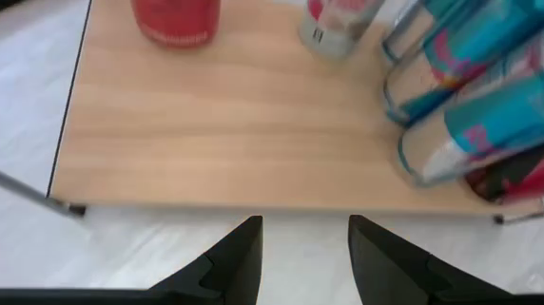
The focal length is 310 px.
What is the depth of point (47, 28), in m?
0.271
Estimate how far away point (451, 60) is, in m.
0.197
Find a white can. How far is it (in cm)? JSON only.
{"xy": [337, 19], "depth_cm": 23.7}
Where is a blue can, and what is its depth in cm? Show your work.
Location: (511, 112)
Edges: (480, 76), (530, 148)
Span in pixels = sqrt((530 - 480)^2 + (148 - 76)^2) = 88 px
Real span: about 5.0 cm
Depth = focal length * real span / span in pixels = 310 * 5.0 / 88 = 17.6 cm
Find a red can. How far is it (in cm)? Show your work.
Location: (176, 22)
Edges: (138, 23), (218, 23)
Span in pixels = 218 - 138 = 80 px
Real span: about 5.8 cm
Depth = focal length * real span / span in pixels = 310 * 5.8 / 80 = 22.5 cm
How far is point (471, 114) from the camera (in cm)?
18.4
